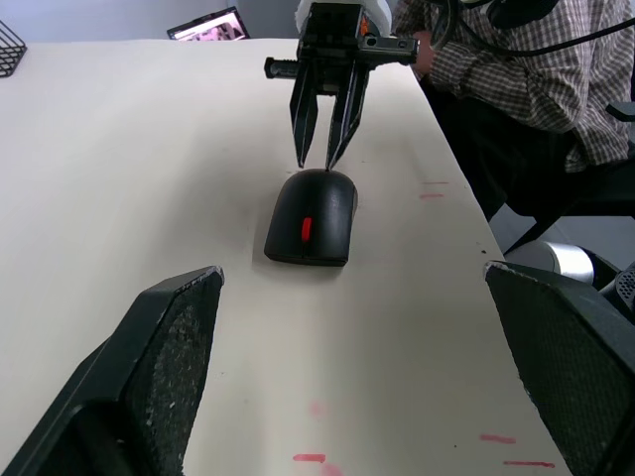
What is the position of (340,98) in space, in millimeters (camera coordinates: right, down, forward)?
(17, -98, 278)

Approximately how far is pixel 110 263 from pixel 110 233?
0.036 metres

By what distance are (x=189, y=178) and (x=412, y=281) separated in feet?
0.746

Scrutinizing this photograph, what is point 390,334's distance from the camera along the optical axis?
22.8 centimetres

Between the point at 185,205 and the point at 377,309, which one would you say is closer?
the point at 377,309

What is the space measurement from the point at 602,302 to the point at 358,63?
0.246m

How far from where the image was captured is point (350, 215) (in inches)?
11.32

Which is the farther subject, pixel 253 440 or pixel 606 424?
pixel 253 440

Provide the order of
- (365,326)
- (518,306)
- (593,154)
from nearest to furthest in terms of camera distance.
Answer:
(518,306), (365,326), (593,154)

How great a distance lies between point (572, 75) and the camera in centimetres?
72.6

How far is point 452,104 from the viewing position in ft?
2.750

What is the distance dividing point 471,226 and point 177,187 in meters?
0.254

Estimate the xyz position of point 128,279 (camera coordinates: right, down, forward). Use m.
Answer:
(-0.131, 0.030, 0.271)

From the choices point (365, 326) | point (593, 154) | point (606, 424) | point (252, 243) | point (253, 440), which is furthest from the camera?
point (593, 154)

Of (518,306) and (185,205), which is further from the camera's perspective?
(185,205)

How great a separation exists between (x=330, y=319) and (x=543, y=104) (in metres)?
0.744

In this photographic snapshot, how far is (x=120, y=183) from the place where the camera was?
36.4cm

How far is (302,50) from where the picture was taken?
27.6cm

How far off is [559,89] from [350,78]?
2.151 ft

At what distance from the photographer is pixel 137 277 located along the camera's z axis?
0.273 metres

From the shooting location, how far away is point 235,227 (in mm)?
309

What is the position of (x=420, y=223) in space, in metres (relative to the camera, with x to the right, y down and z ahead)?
(0.081, -0.009, 0.303)

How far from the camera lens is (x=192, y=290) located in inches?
3.20
